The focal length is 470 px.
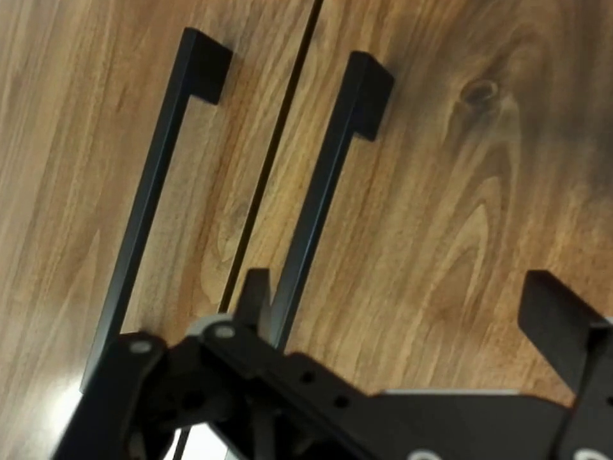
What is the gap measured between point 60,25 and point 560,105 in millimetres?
354

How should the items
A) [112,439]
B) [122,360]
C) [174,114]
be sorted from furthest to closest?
[174,114] → [122,360] → [112,439]

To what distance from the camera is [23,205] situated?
36.2 cm

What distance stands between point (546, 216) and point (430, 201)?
1.95 inches

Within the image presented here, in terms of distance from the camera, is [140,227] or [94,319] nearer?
[140,227]

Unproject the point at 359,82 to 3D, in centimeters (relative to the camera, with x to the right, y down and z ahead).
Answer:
(2.4, -6.6, 20.9)

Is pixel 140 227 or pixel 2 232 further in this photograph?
pixel 2 232

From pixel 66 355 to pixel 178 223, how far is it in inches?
5.15

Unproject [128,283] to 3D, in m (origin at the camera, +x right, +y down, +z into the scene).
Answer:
(-0.101, 0.031, 0.266)

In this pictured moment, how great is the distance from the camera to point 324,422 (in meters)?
0.079

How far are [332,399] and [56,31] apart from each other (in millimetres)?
389

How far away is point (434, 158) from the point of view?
0.223 meters

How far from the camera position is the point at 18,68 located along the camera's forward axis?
38.2cm

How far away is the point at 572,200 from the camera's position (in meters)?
0.196

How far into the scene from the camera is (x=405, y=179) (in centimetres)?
22.9

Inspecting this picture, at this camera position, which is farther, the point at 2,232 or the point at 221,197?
the point at 2,232

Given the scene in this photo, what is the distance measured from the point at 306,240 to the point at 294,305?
0.031 m

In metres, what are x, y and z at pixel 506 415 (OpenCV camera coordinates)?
(0.038, 0.035, 0.090)

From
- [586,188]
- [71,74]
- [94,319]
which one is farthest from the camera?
[71,74]

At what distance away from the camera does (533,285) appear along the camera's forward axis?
0.496 feet

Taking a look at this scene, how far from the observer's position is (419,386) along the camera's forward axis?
0.217 meters

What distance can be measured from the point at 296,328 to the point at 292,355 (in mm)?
152

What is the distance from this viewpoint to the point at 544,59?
206 millimetres
